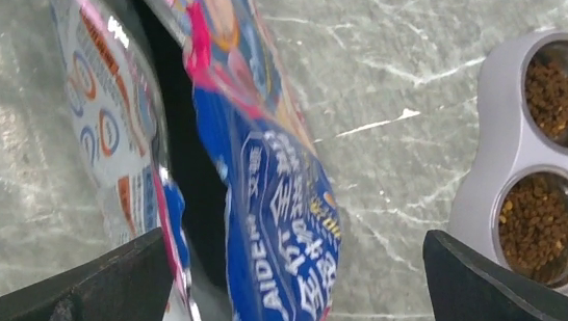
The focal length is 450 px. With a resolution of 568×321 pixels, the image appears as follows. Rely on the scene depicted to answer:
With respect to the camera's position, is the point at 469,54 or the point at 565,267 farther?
the point at 469,54

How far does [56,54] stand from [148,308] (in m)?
0.356

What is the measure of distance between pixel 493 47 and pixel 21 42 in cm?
48.1

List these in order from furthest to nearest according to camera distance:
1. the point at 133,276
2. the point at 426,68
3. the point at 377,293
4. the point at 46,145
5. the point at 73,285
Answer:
the point at 426,68, the point at 377,293, the point at 46,145, the point at 133,276, the point at 73,285

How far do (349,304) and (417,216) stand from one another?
0.384ft

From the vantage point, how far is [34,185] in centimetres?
39.7

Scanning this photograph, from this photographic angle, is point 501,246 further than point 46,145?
Yes

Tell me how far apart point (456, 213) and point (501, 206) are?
0.052m

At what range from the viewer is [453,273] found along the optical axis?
11.4 cm

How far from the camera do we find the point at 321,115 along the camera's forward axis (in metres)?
0.458

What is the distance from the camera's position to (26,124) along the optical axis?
1.320ft

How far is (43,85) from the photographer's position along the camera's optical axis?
1.343 feet

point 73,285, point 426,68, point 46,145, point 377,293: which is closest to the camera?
point 73,285

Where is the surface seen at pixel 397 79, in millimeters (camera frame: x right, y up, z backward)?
(122, 87, -481)

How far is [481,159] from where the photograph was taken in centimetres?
47.9

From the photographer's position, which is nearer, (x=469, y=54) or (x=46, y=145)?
(x=46, y=145)

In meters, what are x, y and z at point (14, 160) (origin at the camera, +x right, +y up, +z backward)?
(-0.228, -0.001, -0.396)

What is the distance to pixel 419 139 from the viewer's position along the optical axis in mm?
477

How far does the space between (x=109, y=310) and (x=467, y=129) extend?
462 mm

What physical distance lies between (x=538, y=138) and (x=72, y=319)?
0.474m

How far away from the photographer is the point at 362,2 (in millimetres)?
484

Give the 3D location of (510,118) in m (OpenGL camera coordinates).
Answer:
(0.237, 0.044, -0.459)

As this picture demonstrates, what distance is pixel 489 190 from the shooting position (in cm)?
44.2
